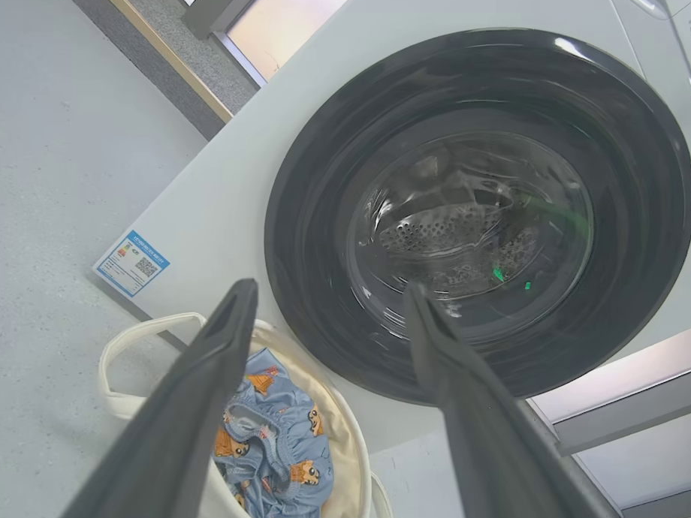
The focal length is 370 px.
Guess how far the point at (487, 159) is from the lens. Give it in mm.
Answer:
435 mm from the camera.
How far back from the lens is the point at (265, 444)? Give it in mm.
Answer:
The depth is 454 mm.
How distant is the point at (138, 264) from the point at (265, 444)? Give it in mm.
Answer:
They're about 311 mm apart.
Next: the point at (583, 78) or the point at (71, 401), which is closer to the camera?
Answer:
I'd say the point at (583, 78).
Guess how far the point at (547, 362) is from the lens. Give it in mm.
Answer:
513 mm or so.
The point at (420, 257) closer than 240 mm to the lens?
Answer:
No.
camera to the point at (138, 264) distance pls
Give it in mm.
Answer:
It's about 536 mm away.
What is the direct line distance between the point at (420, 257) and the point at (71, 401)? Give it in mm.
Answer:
Straight line: 501 mm.
